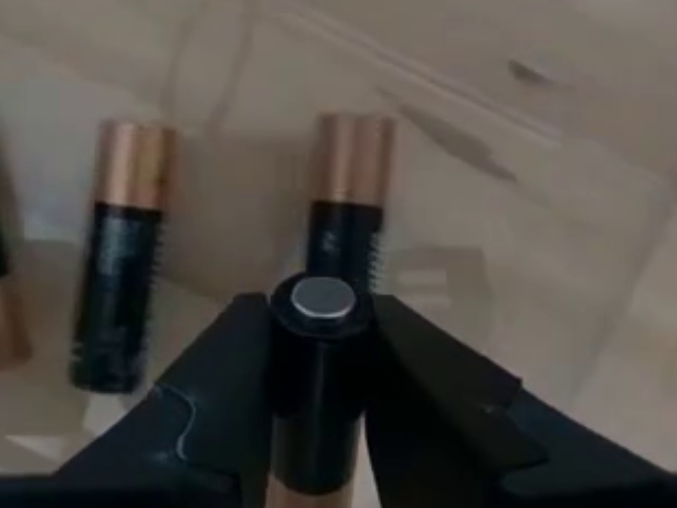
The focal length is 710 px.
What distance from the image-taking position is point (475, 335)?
149 mm

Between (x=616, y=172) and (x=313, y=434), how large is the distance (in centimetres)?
8.7

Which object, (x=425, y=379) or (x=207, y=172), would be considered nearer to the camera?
(x=425, y=379)

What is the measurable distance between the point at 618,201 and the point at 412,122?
0.045m

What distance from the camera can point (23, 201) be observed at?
13.2cm

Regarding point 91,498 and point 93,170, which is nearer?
point 91,498

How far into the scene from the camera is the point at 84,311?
0.405ft

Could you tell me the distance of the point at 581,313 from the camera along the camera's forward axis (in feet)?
0.499

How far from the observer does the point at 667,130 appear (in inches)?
6.00

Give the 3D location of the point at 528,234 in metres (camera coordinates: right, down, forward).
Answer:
(0.037, -0.004, 0.149)

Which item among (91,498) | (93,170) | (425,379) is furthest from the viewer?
(93,170)

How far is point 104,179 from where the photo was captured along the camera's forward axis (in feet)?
0.402

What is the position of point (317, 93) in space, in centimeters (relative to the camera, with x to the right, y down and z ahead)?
(-0.4, -3.2, 14.0)

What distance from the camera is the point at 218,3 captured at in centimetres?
13.6

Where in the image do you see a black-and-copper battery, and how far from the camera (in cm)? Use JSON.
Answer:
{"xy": [317, 407], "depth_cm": 10.1}

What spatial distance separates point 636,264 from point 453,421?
9.6cm

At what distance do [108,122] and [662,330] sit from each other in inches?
4.60

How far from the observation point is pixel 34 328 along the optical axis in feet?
0.440
